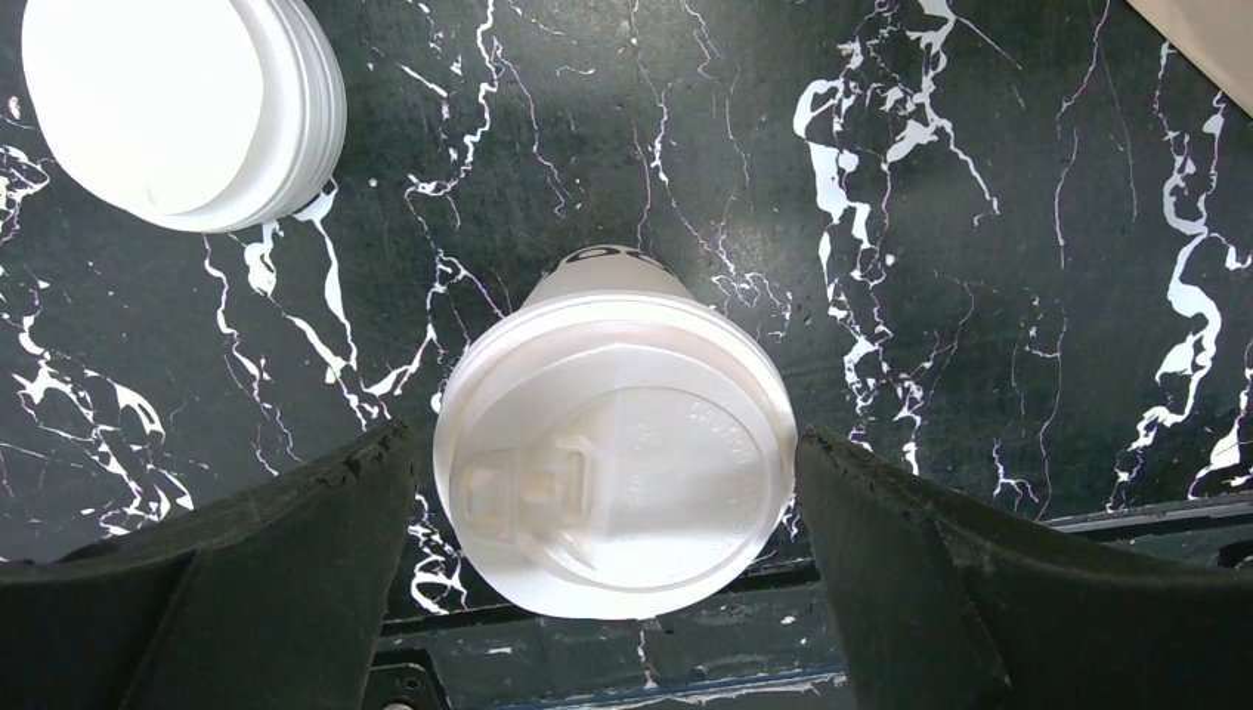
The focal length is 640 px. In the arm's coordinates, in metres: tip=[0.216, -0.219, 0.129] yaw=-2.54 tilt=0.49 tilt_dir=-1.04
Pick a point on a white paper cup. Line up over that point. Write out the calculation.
White paper cup: at (615, 429)
Where the gripper would land: (604, 437)
Offset right in the image ~ 0.002 m
Offset up in the image ~ 0.006 m
Image right, in the arm's axes = (cos(yaw), sin(yaw)) = (cos(-2.54), sin(-2.54)) = (-0.824, -0.566)
Image up, in the arm's axes = (-sin(yaw), cos(yaw)) = (0.566, -0.824)
Move = offset right * image right + offset up * image up = 0.002 * (-0.824, -0.566) + 0.006 * (0.566, -0.824) = (0.002, -0.006) m
New position = tip + move = (0.216, -0.219) + (0.002, -0.006) = (0.218, -0.225) m
Length of the move = sqrt(0.002**2 + (-0.006)**2) = 0.006 m
Already lined up (within 0.02 m)? 0.006 < 0.02, so yes
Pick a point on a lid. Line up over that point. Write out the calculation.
Lid: at (145, 85)
Where the gripper would land: (604, 437)
Offset right in the image ~ -0.134 m
Offset up in the image ~ 0.076 m
Image right, in the arm's axes = (cos(yaw), sin(yaw)) = (cos(-2.54), sin(-2.54)) = (-0.824, -0.566)
Image up, in the arm's axes = (-sin(yaw), cos(yaw)) = (0.566, -0.824)
Move = offset right * image right + offset up * image up = -0.134 * (-0.824, -0.566) + 0.076 * (0.566, -0.824) = (0.153, 0.013) m
New position = tip + move = (0.216, -0.219) + (0.153, 0.013) = (0.369, -0.206) m
Length of the move = sqrt(0.153**2 + 0.013**2) = 0.154 m
Already lined up (within 0.02 m)? 0.154 >= 0.02, so no
